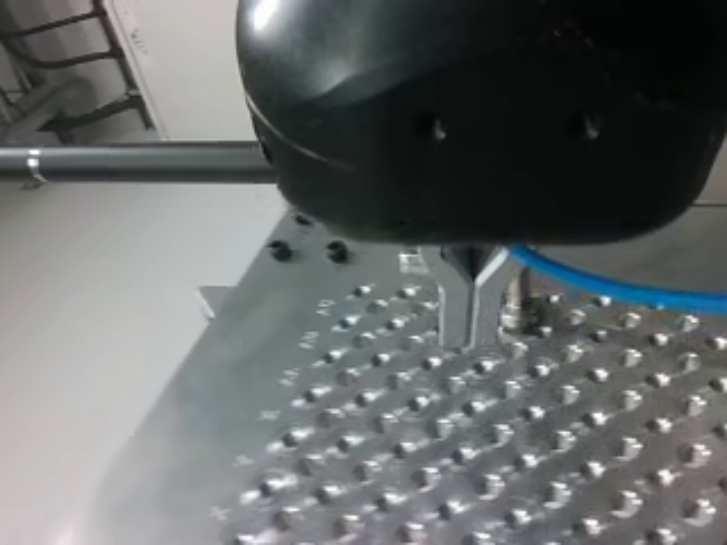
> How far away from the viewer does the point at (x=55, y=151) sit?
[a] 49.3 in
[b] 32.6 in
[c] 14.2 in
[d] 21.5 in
d
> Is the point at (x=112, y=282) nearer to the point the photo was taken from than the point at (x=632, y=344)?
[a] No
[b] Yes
a
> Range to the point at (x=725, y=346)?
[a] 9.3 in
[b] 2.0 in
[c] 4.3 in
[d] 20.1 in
a
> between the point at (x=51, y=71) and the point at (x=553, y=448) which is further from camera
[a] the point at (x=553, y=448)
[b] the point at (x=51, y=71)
b
